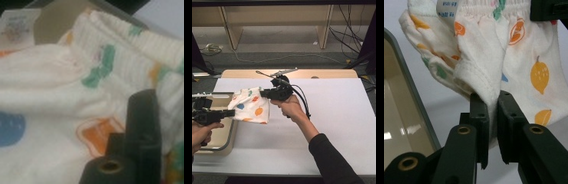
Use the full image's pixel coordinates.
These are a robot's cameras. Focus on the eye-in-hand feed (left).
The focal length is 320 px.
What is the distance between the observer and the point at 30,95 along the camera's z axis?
0.141m

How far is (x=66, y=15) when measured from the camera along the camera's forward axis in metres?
0.405

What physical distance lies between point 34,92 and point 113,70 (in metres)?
0.042

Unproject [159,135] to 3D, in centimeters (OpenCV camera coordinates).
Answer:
(1.7, 1.0, 7.6)

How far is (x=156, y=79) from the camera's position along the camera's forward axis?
0.093m

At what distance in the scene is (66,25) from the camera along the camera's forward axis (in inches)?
16.28

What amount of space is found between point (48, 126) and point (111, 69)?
0.128ft

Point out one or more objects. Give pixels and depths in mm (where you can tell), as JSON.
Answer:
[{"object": "label", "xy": [13, 28]}, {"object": "garment", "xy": [45, 100], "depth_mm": 133}]

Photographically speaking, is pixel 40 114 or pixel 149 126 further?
pixel 40 114

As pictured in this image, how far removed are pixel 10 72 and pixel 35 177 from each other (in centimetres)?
5.5

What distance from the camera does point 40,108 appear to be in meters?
0.135

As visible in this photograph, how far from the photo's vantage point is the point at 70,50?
148mm

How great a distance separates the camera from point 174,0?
16.77 inches

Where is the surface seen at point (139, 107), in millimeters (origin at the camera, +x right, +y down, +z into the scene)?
(13, 4, 87)

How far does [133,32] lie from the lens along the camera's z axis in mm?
125

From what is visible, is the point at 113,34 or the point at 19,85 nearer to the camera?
the point at 113,34

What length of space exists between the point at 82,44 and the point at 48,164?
5.1 cm
